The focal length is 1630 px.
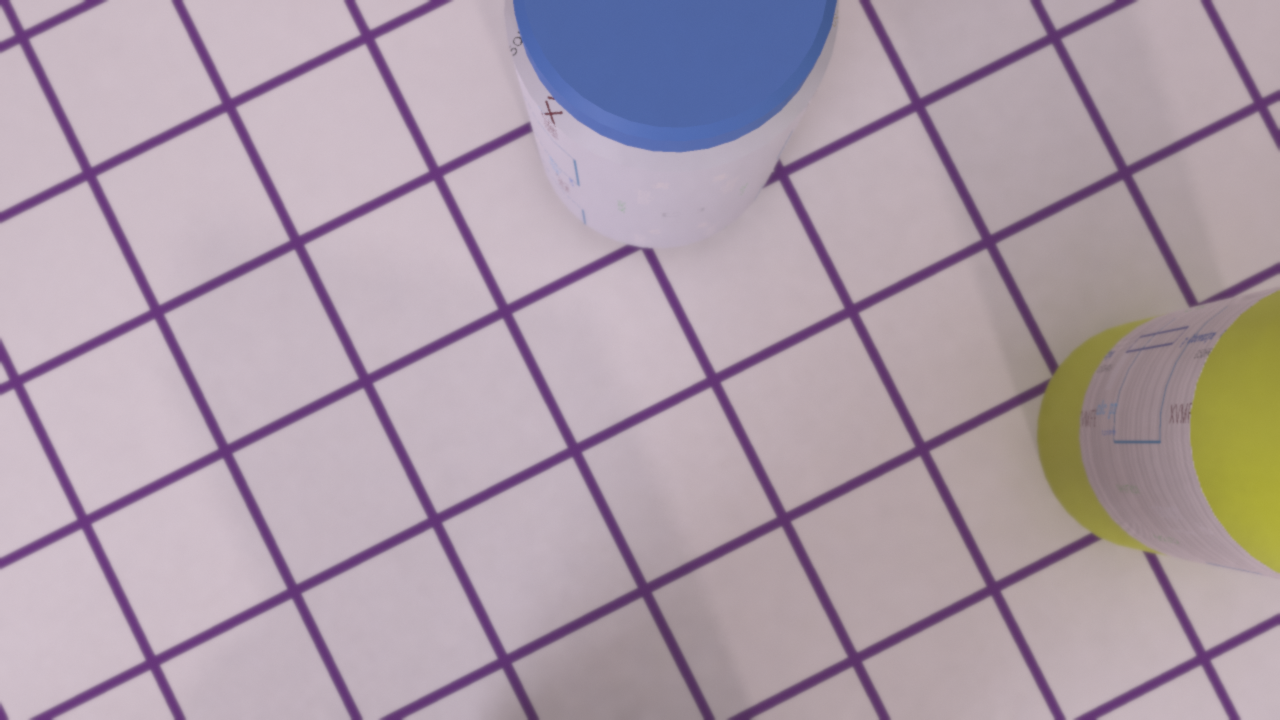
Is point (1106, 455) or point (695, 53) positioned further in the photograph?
point (1106, 455)

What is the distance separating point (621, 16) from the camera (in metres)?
0.28

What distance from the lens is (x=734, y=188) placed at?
34.6 cm

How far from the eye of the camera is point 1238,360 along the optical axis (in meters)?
0.29

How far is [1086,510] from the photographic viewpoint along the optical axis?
0.40 meters

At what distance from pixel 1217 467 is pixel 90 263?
0.929 feet

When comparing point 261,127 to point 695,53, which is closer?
point 695,53

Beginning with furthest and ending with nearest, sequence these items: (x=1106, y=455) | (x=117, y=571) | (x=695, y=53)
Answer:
1. (x=117, y=571)
2. (x=1106, y=455)
3. (x=695, y=53)

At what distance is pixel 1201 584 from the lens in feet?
1.39

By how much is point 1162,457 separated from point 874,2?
0.525 ft

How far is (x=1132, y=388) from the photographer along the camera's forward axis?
1.152ft

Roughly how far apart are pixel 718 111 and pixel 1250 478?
113mm

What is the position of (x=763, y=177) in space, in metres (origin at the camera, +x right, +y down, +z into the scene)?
(0.028, -0.041, 0.371)

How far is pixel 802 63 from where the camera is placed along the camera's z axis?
0.935 feet

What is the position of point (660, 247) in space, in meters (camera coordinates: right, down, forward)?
(0.005, -0.029, 0.420)

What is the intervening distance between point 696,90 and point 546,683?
0.19 meters

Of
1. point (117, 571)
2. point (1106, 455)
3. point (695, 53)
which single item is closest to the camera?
point (695, 53)

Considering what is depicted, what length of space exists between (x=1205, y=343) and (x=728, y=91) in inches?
4.32

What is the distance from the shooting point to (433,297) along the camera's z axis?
1.398ft

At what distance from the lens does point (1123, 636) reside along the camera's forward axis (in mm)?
424

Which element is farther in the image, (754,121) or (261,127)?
(261,127)

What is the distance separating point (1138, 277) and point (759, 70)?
0.602ft

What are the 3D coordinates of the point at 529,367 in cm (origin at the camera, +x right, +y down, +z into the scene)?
(-2.9, 0.2, 42.5)
